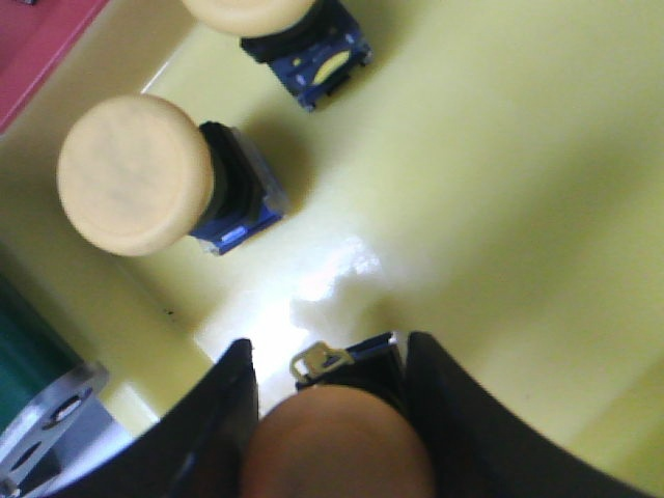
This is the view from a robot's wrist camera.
Point (551, 471) or the red tray near (36, 43), farther from camera?

The red tray near (36, 43)

The yellow button near (337, 447) or the yellow tray near (498, 156), farther from camera?

The yellow tray

Point (635, 328) or point (100, 214), farther from camera?

Point (635, 328)

